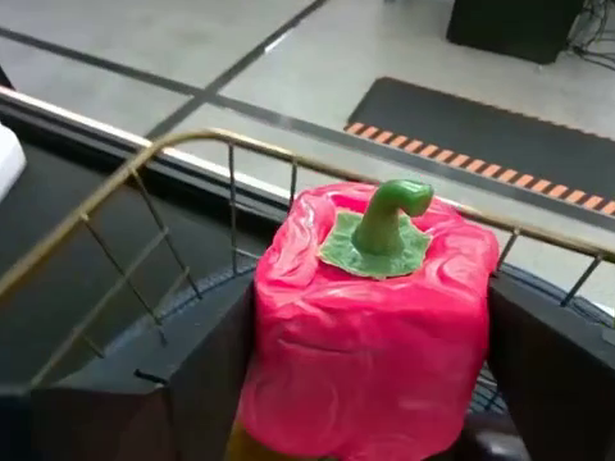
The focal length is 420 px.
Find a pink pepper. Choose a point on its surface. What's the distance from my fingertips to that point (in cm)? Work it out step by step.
Where the fingertips would meet: pixel (375, 298), depth ≈ 10.9 cm
Pink pepper: pixel (370, 325), depth ≈ 8.7 cm
Forward = object depth - fingertip depth = 8.7 - 10.9 = -2.2 cm
Right of the fingertips ≈ -0.3 cm
Down from the fingertips ≈ 0.2 cm
Distance = sqrt(forward^2 + right^2 + down^2) = sqrt((-2.2)^2 + (-0.3)^2 + 0.2^2) = 2.2 cm
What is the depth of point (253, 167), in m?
1.258
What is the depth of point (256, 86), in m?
1.997
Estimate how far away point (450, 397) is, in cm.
9.5
